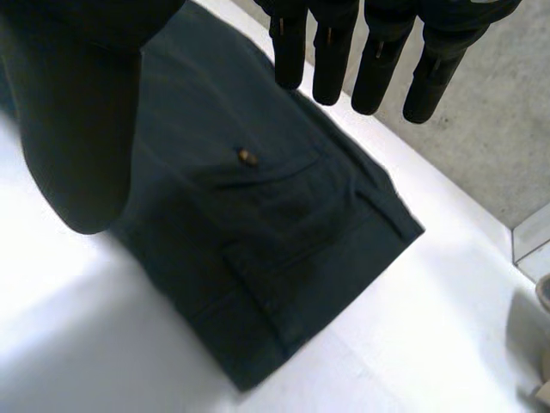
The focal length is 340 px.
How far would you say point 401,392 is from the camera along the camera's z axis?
0.207 m

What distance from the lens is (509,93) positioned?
56.5 cm

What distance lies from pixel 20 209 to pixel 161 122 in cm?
9.7

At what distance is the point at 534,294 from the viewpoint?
0.440 meters

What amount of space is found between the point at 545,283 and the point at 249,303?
13.82 inches

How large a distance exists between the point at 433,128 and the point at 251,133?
19.86 inches

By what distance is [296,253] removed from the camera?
20.0 cm

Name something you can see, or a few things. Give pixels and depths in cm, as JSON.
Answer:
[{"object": "cloth", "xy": [258, 224], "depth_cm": 20.3}]

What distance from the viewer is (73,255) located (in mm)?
158

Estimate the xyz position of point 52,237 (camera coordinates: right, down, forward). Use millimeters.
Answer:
(-105, 16, 160)

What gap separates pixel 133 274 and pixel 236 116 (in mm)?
151

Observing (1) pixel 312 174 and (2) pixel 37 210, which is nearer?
(2) pixel 37 210

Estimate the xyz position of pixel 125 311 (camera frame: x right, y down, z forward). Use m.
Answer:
(-0.068, 0.050, 0.156)

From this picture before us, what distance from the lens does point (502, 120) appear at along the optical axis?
1.904ft

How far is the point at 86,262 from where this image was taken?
15.8cm

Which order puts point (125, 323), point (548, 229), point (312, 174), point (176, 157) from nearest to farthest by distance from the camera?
point (125, 323) < point (176, 157) < point (312, 174) < point (548, 229)

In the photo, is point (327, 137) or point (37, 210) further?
point (327, 137)

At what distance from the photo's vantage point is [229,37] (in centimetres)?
34.1
